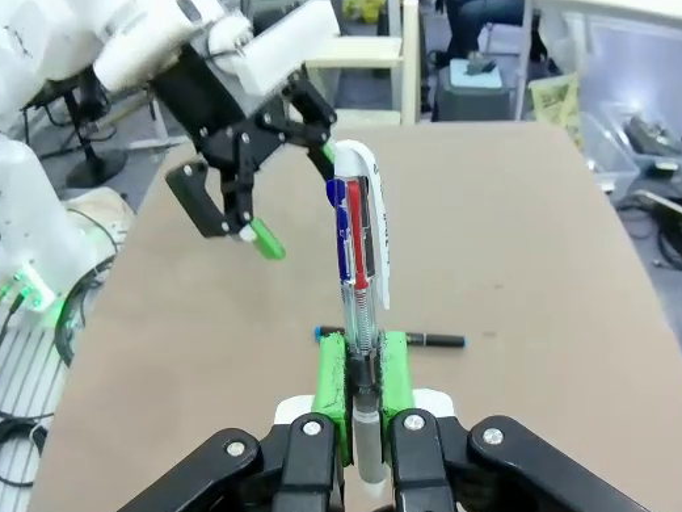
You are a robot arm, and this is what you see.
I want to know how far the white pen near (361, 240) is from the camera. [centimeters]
12.3 centimeters
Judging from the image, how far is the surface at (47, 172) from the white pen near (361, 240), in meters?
2.765 meters
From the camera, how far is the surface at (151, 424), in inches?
14.4 inches
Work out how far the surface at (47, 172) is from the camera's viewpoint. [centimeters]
229.1 centimeters
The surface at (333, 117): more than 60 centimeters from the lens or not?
no
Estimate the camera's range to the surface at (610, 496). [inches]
2.6 inches
